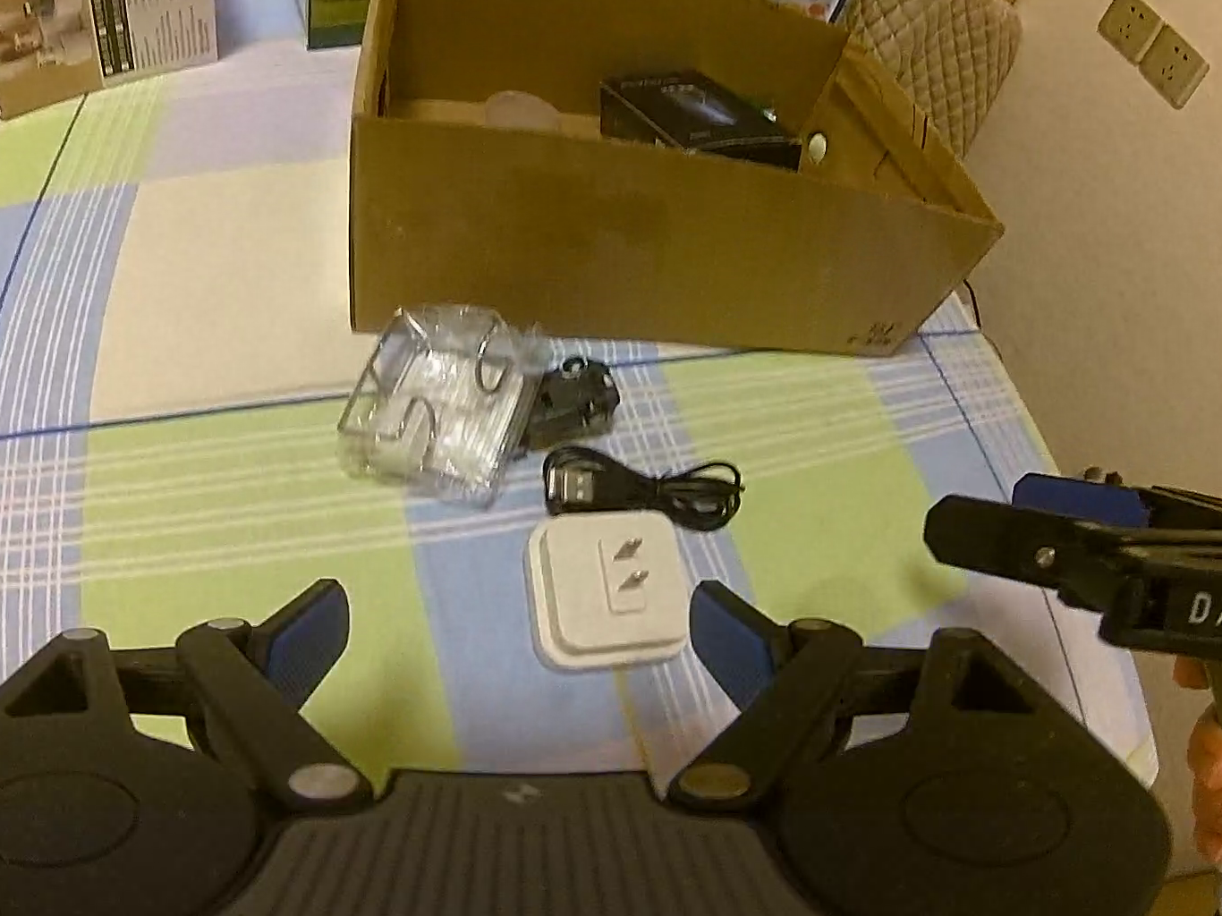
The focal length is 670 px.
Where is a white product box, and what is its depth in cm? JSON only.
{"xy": [93, 36], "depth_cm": 33.7}
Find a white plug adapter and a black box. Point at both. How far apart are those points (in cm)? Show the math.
White plug adapter: pixel (607, 592), depth ≈ 24.8 cm
Black box: pixel (688, 107), depth ≈ 36.5 cm
Difference across the image ≈ 26.8 cm
Depth difference = 36.5 - 24.8 = 11.7 cm
Total distance = sqrt(difference across the image^2 + depth difference^2) = sqrt(26.8^2 + 11.7^2) = 29.2 cm
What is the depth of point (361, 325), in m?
0.32
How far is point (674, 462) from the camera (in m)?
0.32
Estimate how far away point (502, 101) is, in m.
0.42
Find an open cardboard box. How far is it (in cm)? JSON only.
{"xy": [630, 255], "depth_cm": 28.6}
